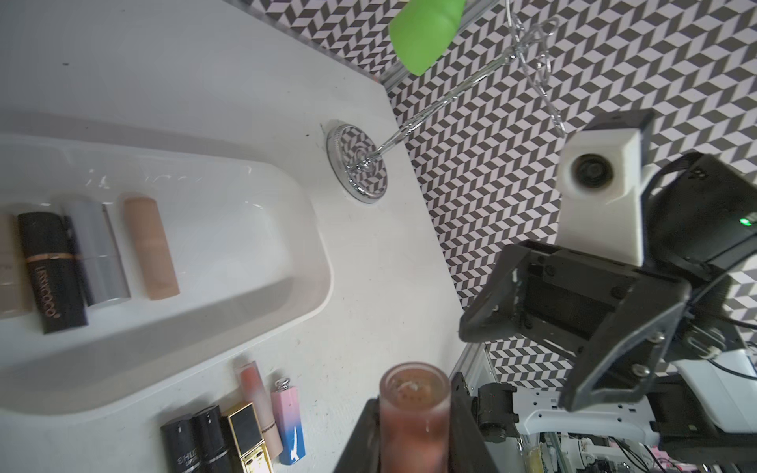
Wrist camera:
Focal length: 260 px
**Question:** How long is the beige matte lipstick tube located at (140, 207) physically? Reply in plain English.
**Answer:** Maybe 9.1 cm.

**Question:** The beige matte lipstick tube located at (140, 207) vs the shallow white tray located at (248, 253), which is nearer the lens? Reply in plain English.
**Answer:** The beige matte lipstick tube.

